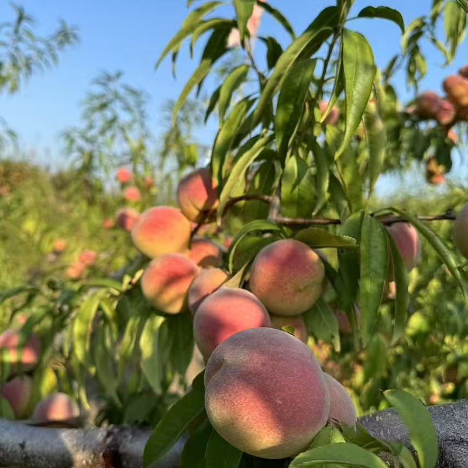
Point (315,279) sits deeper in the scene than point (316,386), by 19 centimetres.
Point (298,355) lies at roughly 60 centimetres from the camera.
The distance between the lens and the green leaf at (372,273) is 71 centimetres.
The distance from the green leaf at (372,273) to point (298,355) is 14 centimetres.
